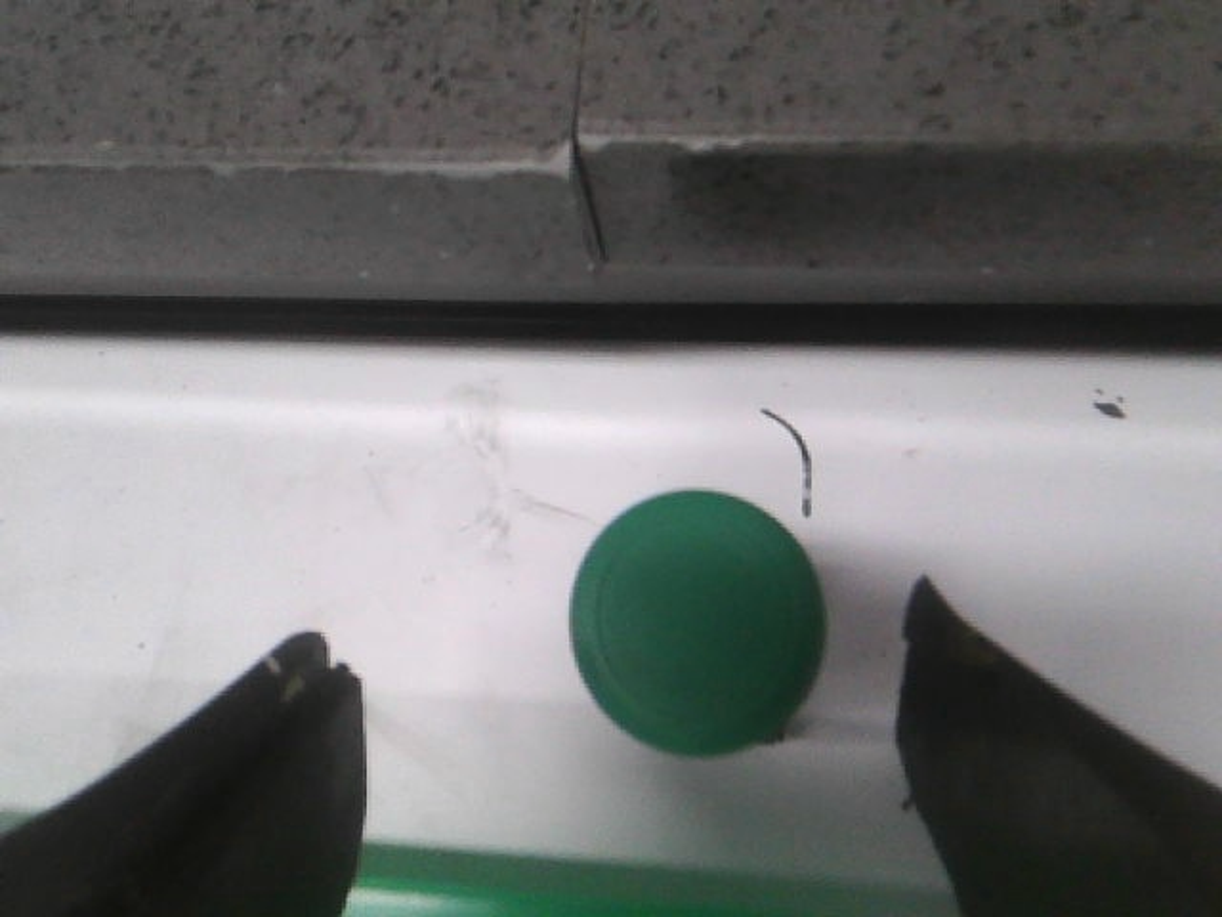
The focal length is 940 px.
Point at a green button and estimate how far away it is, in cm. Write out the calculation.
Pixel: (697, 625)
Opposite edges: (697, 491), (697, 753)
Size in pixels = 753 - 491 = 262 px
Actual size ≈ 3.8 cm
Distance from the camera = focal length * actual size / size in pixels = 940 * 3.8 / 262 = 13.6 cm
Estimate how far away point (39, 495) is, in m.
0.240
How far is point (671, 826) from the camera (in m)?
0.190
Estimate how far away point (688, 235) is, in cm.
16.7
